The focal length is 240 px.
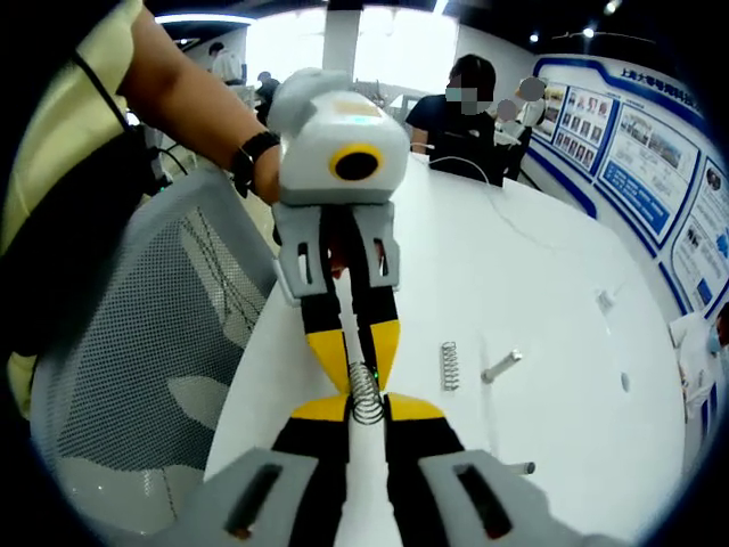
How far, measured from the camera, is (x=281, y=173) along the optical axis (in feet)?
0.38

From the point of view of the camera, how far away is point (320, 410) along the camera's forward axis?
0.274ft

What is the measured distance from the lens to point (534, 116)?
148.5 centimetres

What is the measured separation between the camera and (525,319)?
0.933 feet

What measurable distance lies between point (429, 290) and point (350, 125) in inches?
9.51

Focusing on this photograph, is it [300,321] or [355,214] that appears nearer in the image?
[355,214]

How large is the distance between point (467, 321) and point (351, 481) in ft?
0.72

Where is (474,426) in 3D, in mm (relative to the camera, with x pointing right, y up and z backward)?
(106, -145, -190)

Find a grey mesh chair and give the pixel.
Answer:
(148, 332)

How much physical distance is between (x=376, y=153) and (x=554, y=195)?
3.65m

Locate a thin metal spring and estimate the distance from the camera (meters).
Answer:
[365,396], 0.119 meters

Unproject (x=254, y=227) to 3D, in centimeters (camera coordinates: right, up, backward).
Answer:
(-14.0, 6.7, -26.7)

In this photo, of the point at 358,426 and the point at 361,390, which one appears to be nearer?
the point at 361,390

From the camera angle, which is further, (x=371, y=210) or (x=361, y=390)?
(x=371, y=210)

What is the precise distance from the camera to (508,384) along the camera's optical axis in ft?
0.73

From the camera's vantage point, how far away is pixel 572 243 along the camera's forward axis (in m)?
0.46

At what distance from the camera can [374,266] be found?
15.6 centimetres

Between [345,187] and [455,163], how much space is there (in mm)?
570

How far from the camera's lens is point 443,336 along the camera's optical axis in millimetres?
259
